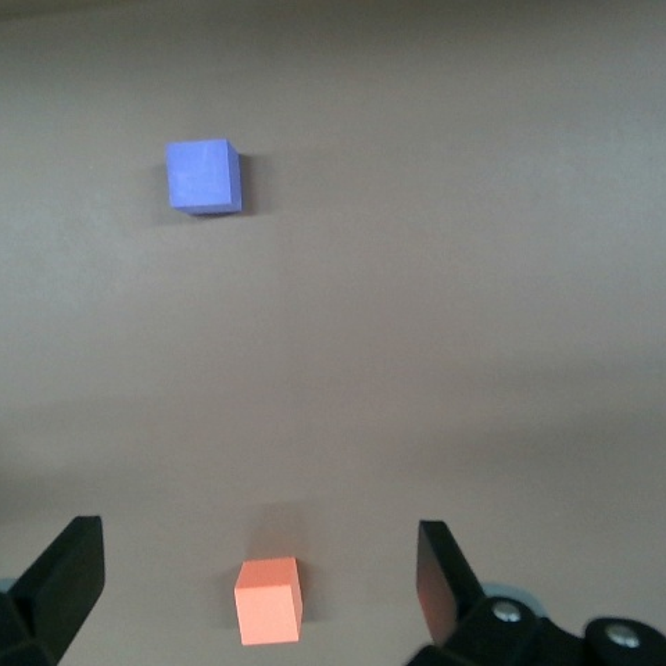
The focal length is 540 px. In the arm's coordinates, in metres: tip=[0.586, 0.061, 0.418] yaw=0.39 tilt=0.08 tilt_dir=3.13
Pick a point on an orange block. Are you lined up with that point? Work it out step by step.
Orange block: at (267, 600)
Where the gripper would land: (314, 357)
Offset right in the image ≈ -0.051 m
Offset up in the image ≈ -0.248 m
Image right, in the arm's axes = (cos(yaw), sin(yaw)) = (cos(0.39), sin(0.39)) = (0.925, 0.380)
Image up, in the arm's axes = (-sin(yaw), cos(yaw)) = (-0.380, 0.925)
Move = offset right × image right + offset up × image up = -0.051 × (0.925, 0.380) + (-0.248) × (-0.380, 0.925) = (0.047, -0.249) m
Target = tip + move = (0.586, 0.061) + (0.047, -0.249) = (0.633, -0.188) m
Length of the move = √(0.047² + (-0.249)²) = 0.253 m
Lined up (within 0.02 m)? 0.253 ≥ 0.02, so no
